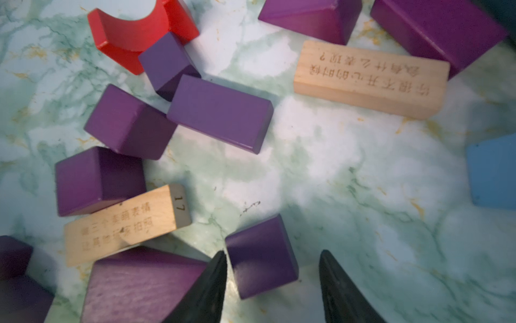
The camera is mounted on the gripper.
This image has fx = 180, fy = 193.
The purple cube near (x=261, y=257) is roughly 3 cm across.
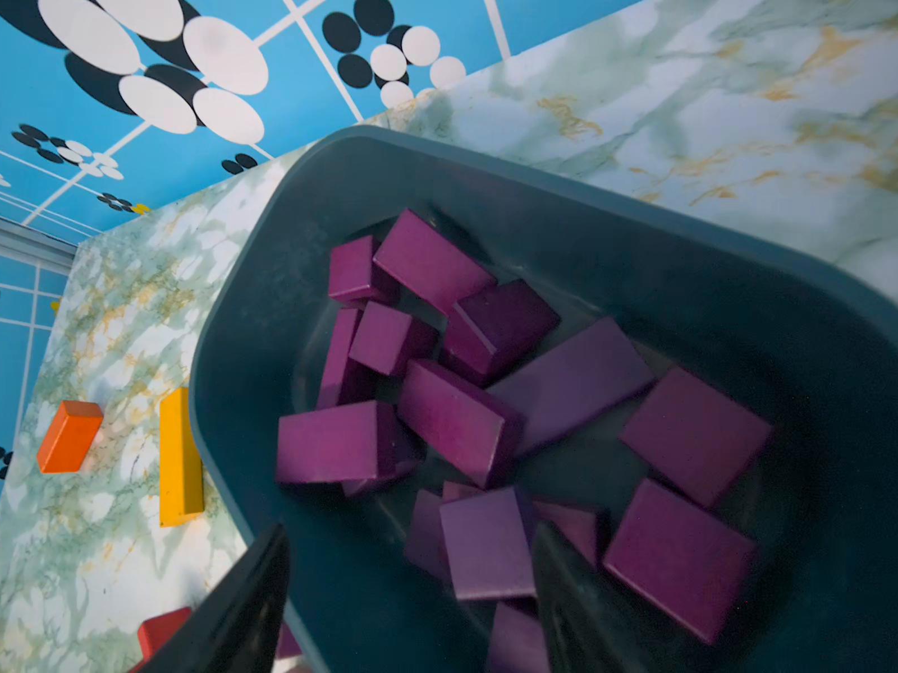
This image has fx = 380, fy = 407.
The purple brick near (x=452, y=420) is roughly 3 cm across.
